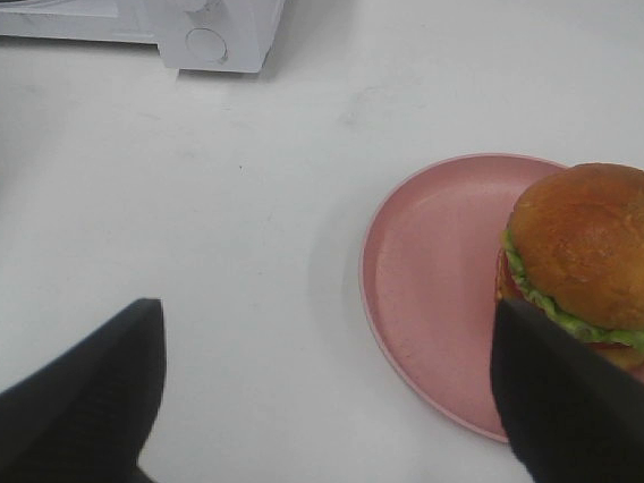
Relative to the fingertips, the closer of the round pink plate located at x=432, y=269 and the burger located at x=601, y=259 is the burger.
